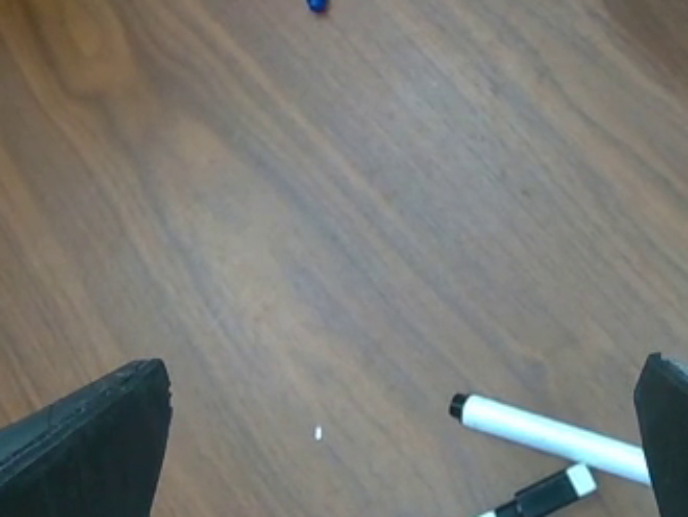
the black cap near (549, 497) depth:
12 inches
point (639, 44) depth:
14 inches
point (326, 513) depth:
14 inches
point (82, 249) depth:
17 inches
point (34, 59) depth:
18 inches
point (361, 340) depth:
14 inches
